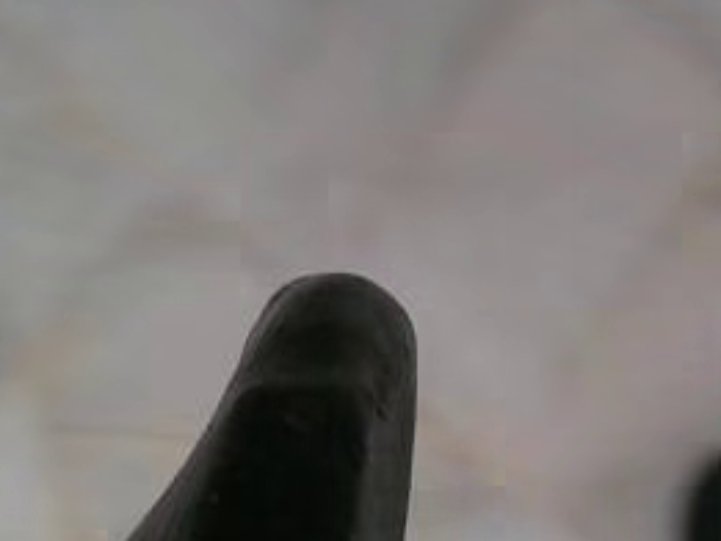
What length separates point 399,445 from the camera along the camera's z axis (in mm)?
94

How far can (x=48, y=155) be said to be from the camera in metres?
0.774

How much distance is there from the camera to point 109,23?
0.779 m

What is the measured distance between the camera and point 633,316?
2.133 ft

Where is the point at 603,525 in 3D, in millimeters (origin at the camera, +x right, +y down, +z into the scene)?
(139, 146, 635)

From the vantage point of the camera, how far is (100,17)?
78.1 centimetres

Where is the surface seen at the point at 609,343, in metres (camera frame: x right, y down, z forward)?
(0.145, 0.043, 0.650)

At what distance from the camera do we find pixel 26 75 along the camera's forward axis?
78.4 centimetres

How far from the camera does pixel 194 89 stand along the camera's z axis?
76.3 cm

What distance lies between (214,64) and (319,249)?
149mm

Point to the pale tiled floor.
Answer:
(454, 17)

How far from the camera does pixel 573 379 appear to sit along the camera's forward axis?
0.652m
